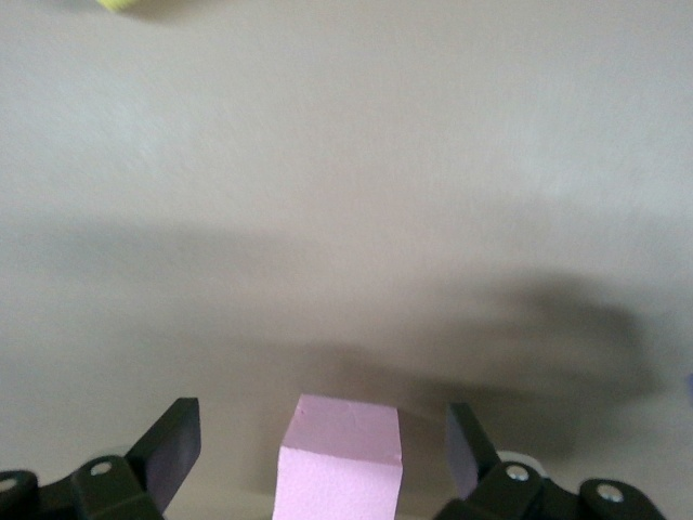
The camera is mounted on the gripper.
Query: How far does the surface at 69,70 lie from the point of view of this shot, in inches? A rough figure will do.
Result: about 10 in
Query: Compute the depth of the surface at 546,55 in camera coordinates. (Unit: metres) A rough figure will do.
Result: about 0.23 m
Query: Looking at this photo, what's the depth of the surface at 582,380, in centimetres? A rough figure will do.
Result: about 25 cm
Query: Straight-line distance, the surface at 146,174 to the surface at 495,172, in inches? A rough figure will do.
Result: about 8 in
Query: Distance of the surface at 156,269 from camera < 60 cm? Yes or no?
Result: yes
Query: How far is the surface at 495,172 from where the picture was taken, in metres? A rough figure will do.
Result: about 0.24 m
